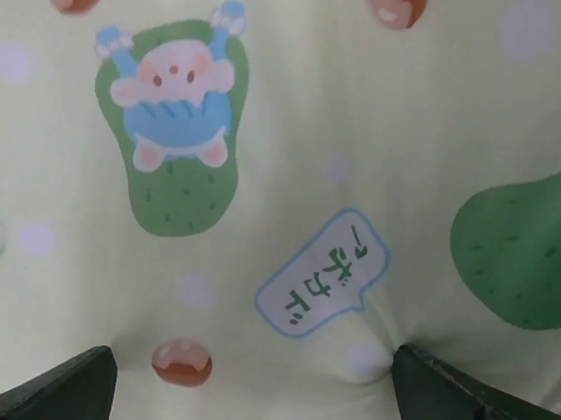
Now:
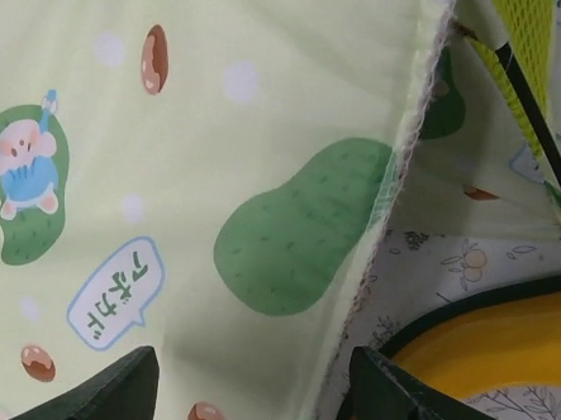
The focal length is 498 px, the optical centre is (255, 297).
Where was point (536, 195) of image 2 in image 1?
out of view
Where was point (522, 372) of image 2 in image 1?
out of view
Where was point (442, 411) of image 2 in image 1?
on the gripper
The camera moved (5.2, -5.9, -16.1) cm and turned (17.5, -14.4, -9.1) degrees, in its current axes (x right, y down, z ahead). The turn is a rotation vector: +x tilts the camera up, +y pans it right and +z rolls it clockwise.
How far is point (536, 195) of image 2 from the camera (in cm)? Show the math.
Same point in image 1: out of view, so can't triangulate
Depth: about 23.6 cm
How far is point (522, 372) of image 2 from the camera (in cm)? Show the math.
Same point in image 1: out of view, so can't triangulate
Depth: about 19.4 cm
